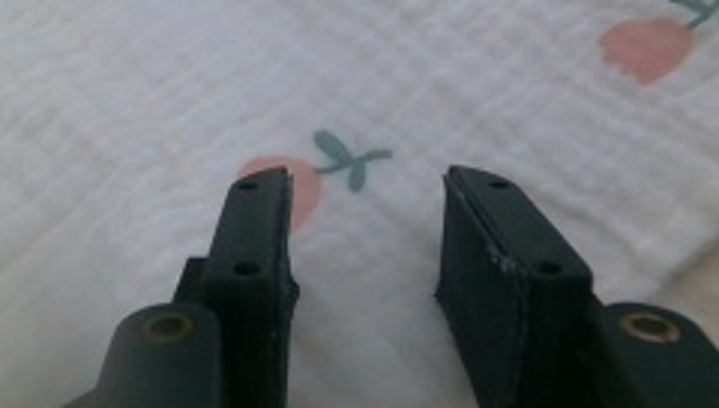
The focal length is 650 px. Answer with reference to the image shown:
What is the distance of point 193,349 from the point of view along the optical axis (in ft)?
0.205

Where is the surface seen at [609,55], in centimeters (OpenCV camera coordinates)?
(4.8, -2.9, 12.8)

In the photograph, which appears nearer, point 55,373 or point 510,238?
point 510,238

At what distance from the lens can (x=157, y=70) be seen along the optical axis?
13.9cm

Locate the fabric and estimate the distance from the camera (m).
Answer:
[127, 94], 0.137 m

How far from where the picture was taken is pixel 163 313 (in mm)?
68

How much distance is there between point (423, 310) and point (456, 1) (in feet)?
0.221

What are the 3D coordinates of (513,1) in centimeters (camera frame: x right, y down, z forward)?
(3.2, -4.2, 13.7)

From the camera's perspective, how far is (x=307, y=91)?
132mm

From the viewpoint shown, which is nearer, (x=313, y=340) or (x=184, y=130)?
(x=313, y=340)

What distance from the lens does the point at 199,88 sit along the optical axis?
0.136 meters

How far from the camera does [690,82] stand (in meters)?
0.124

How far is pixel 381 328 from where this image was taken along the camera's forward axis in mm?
111

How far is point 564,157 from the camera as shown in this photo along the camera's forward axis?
0.120m

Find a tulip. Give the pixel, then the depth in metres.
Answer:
[313, 175], 0.124 metres

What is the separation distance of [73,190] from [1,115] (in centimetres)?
3.0

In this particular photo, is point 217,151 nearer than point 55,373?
No

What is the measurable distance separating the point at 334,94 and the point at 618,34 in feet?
0.186
